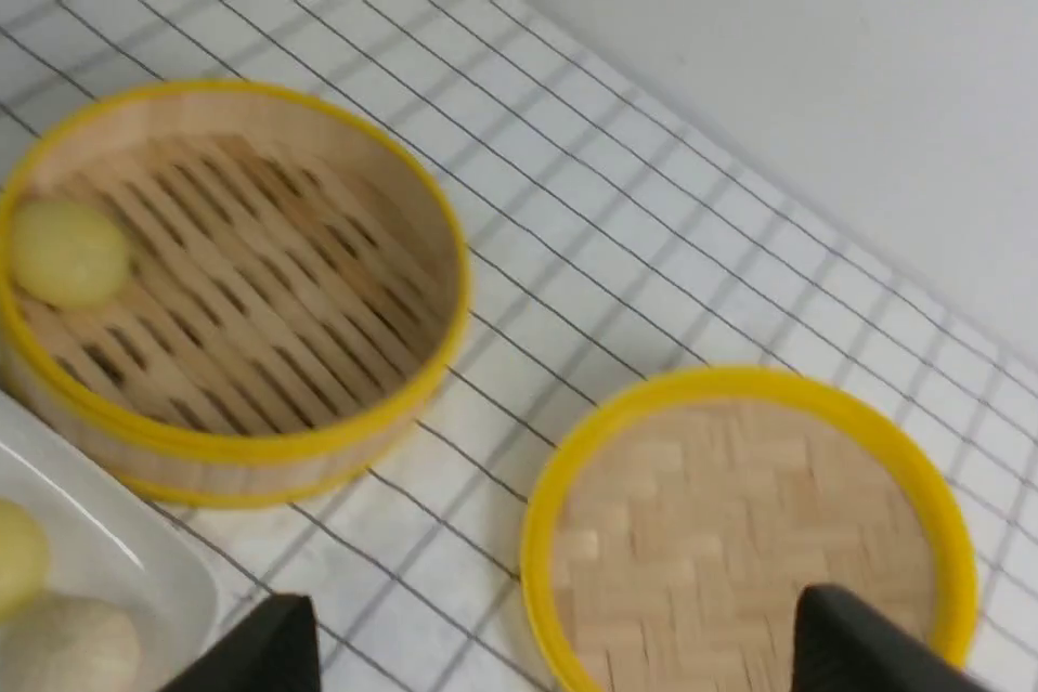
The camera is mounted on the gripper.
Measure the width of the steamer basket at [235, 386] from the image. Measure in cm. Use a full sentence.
The steamer basket at [235, 386] is approximately 22.0 centimeters in width.

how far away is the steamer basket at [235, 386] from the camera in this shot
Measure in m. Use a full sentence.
The range from the camera to the steamer basket at [235, 386] is 0.475 meters.

